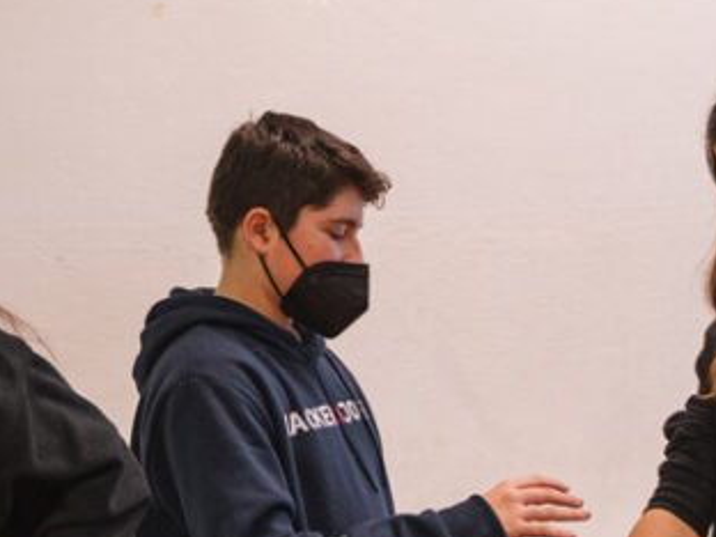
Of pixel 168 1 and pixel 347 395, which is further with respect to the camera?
pixel 168 1

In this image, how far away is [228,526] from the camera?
7.91 ft

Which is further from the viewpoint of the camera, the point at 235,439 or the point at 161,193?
the point at 161,193

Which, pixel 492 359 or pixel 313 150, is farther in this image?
pixel 492 359

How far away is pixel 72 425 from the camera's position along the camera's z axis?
2127 mm

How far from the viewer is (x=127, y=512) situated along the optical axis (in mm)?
2140

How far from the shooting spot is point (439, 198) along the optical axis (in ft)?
14.5

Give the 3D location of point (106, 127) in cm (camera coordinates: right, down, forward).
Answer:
(-54, -30, 409)

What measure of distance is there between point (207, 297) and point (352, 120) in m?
1.71

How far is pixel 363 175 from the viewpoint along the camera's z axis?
273cm

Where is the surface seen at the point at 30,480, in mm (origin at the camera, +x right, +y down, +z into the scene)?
(-362, 236, 2101)

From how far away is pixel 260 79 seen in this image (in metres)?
4.23

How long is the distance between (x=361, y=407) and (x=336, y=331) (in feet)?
0.42

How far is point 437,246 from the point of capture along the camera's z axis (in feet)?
14.5

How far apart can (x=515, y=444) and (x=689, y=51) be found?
1020mm

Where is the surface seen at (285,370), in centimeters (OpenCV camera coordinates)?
(-10, 14, 263)

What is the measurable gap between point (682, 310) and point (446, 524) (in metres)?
2.29

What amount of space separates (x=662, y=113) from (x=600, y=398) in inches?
27.0

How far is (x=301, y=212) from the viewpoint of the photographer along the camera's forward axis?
2.70 meters

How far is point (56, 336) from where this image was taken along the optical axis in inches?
159

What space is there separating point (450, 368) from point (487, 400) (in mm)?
117
